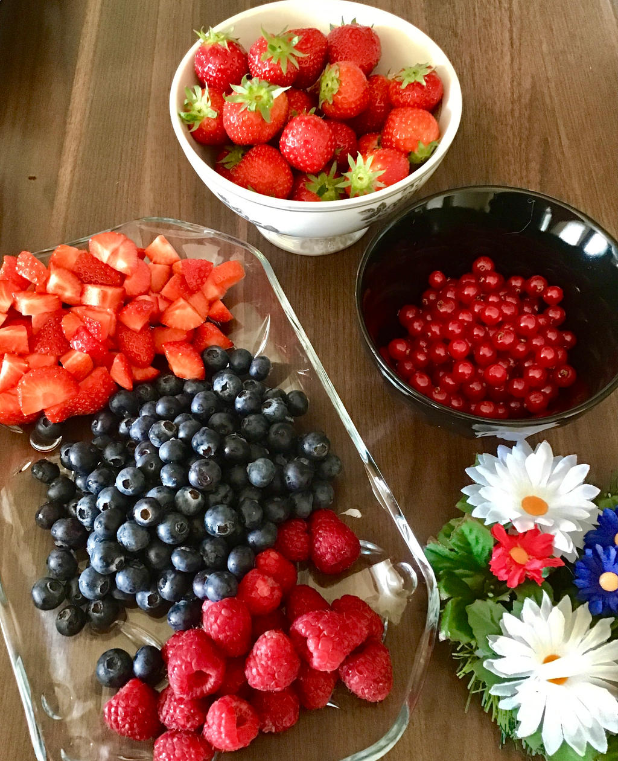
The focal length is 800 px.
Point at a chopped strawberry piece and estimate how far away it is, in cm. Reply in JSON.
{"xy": [45, 388], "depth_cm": 40.7}
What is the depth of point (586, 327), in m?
0.41
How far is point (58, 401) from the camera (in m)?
0.41
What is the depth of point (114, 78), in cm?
54.5
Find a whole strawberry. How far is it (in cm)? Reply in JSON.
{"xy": [254, 111], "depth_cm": 40.3}
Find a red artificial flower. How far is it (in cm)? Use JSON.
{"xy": [521, 556], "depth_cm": 35.6}
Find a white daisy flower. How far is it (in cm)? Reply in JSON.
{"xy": [534, 493], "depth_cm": 37.8}
